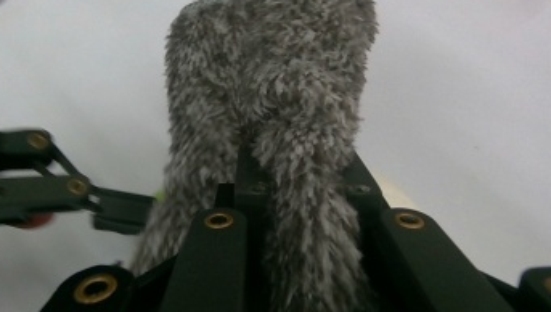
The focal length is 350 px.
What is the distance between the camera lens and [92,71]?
0.257 metres

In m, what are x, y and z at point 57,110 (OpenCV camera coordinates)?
(-0.163, -0.034, 0.253)

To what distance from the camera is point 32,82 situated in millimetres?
262

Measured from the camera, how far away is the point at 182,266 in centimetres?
6.0

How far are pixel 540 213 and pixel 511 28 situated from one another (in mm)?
114

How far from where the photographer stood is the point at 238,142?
0.099m

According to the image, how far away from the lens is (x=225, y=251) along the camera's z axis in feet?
0.209

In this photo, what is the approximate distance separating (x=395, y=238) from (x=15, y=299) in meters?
0.257

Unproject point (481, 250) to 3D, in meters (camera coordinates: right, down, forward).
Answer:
(0.110, 0.050, 0.191)

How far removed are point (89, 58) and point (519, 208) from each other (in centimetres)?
30.1

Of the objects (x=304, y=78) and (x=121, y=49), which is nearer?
(x=304, y=78)

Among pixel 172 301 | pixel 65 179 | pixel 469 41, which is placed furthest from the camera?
pixel 469 41

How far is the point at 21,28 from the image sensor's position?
277mm

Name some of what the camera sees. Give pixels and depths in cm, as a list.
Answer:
- grey cloth [278,113]: 9.2 cm

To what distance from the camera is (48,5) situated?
0.913 feet

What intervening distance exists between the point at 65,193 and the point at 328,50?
0.102 m

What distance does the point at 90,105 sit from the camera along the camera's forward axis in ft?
0.819

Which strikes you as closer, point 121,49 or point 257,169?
point 257,169
